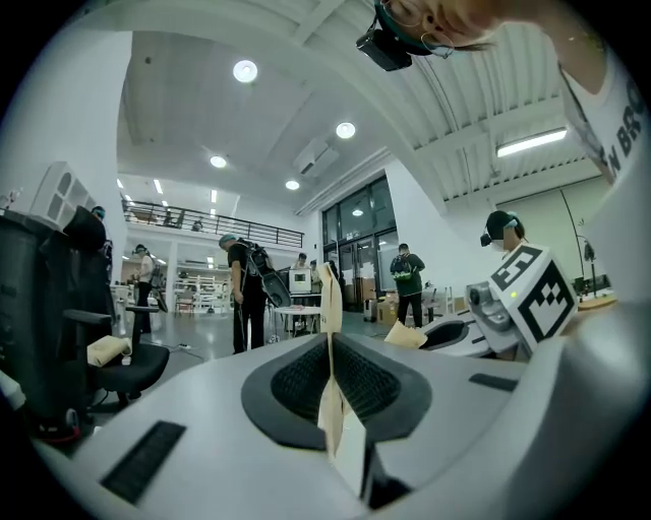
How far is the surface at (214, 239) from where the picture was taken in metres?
4.6
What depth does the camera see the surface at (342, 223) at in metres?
5.9
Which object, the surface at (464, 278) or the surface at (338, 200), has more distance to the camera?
surface at (338, 200)
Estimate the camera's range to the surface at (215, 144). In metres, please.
3.9
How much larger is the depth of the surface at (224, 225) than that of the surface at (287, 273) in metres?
2.2
